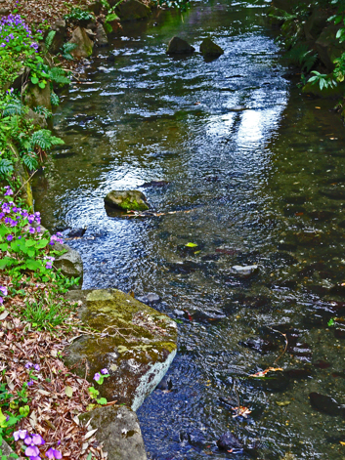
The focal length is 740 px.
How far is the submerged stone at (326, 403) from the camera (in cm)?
516.4
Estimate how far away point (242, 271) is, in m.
6.95
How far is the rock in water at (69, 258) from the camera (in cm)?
656.2
